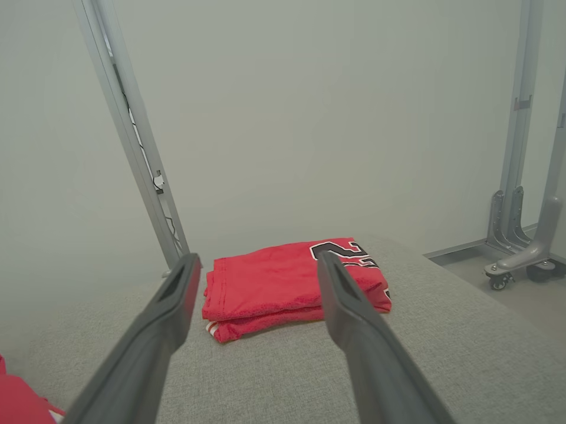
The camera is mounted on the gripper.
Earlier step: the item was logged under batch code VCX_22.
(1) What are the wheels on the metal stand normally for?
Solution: Rolling the stand around
(2) The pale wall at x=290, y=118 — depth? Roughly is fine.
Solution: 740 millimetres
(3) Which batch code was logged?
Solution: VCX_22
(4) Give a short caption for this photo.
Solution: Gripper facing folded red fabric on a grey surface
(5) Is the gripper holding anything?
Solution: No, it's empty
(6) The metal post at x=131, y=129 or the spot at pixel x=335, y=126, which one's closer?
Solution: the metal post at x=131, y=129
